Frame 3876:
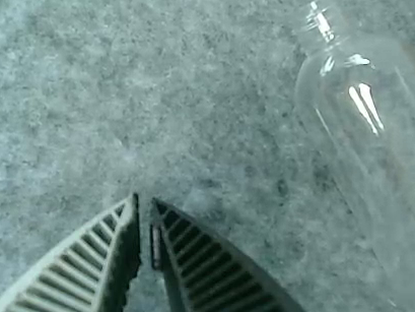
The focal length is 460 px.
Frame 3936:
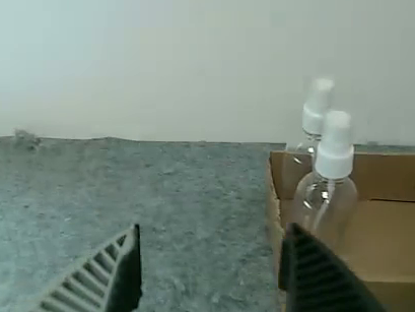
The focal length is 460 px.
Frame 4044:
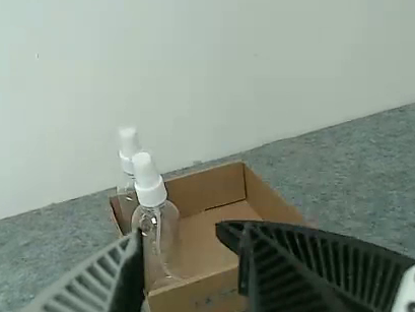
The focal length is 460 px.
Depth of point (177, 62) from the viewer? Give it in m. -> Judging by eye, point (177, 62) is 0.647m from the camera.
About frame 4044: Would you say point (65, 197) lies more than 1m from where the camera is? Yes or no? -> no
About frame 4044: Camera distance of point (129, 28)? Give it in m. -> The distance between the lens and point (129, 28) is 0.603m.
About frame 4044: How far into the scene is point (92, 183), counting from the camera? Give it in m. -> Point (92, 183) is at a depth of 0.670m.
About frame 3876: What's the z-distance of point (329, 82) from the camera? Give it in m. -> The depth of point (329, 82) is 0.167m.
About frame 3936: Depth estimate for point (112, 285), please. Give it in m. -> Point (112, 285) has a depth from the camera of 0.098m.
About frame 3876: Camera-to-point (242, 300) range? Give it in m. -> From the lens, point (242, 300) is about 0.090m away.
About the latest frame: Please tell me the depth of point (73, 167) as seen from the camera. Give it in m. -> Measured from the camera, point (73, 167) is 0.647m away.
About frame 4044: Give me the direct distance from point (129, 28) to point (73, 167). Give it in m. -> Point (129, 28) and point (73, 167) are 0.209m apart.
